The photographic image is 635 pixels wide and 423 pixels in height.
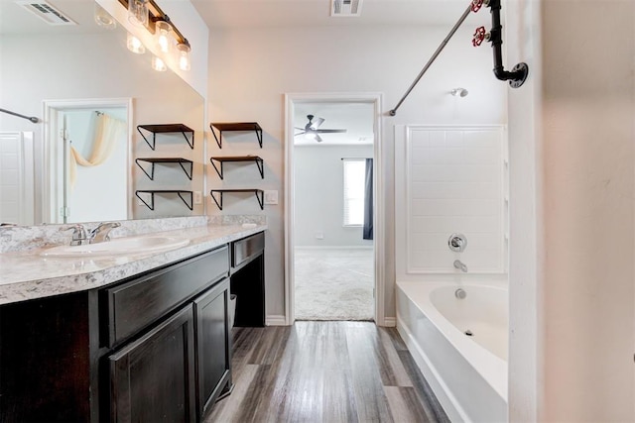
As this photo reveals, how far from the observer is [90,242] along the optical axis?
108 centimetres

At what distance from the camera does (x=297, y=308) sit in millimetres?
2502

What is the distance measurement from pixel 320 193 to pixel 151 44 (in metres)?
4.44

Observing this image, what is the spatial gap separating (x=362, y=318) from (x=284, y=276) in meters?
0.79

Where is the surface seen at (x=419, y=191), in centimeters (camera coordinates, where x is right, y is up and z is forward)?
(86, 17, 213)

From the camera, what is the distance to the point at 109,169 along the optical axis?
1.36 metres

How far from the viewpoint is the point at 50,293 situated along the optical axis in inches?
20.7

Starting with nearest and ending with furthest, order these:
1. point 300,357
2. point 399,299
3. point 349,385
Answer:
point 349,385 → point 300,357 → point 399,299

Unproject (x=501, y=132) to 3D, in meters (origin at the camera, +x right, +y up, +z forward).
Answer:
(1.54, 0.67, 2.11)

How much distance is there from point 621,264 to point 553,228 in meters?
0.15

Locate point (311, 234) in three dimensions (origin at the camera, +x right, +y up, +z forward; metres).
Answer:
(-0.15, -0.53, 5.80)

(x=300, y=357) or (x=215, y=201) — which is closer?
(x=300, y=357)

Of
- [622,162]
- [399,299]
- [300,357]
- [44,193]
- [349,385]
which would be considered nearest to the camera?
[622,162]

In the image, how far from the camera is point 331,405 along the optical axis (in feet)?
4.18

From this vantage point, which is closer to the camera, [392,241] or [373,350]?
[373,350]

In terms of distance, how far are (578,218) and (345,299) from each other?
234 cm

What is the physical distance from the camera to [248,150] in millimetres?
2160

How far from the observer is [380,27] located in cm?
212

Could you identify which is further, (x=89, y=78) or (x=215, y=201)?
(x=215, y=201)

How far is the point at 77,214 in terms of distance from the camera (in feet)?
3.76

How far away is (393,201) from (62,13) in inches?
85.0

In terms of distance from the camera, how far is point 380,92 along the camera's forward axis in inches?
83.5

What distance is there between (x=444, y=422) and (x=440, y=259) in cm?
120
